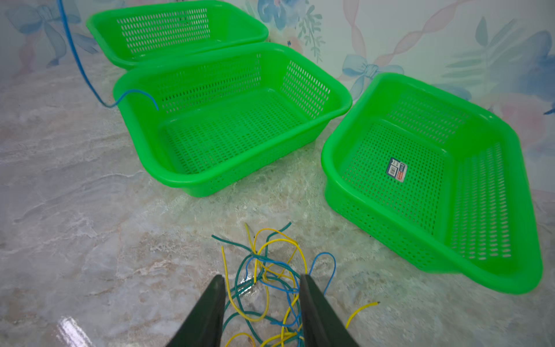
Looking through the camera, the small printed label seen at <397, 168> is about 41.8 cm away.
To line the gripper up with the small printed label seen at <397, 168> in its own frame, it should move 28.3 cm to the right and 8.9 cm down.
